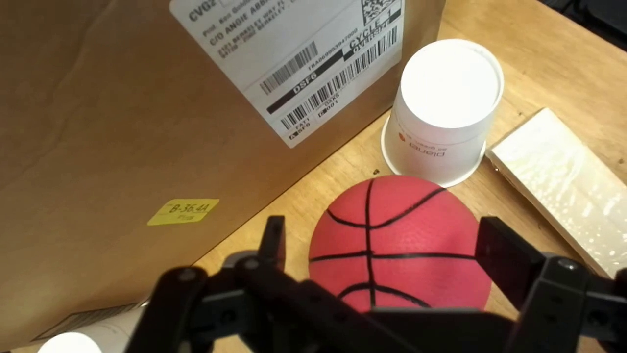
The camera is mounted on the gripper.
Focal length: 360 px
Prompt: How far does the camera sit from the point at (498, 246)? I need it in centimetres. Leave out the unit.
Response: 14.2

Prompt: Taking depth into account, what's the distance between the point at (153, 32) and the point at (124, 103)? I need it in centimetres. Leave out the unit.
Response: 3.0

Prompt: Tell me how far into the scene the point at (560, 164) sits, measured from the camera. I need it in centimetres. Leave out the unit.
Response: 26.0

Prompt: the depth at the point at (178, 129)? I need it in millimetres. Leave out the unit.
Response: 161

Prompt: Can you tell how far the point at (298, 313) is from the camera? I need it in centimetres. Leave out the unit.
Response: 8.6

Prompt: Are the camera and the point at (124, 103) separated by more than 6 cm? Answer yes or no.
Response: yes

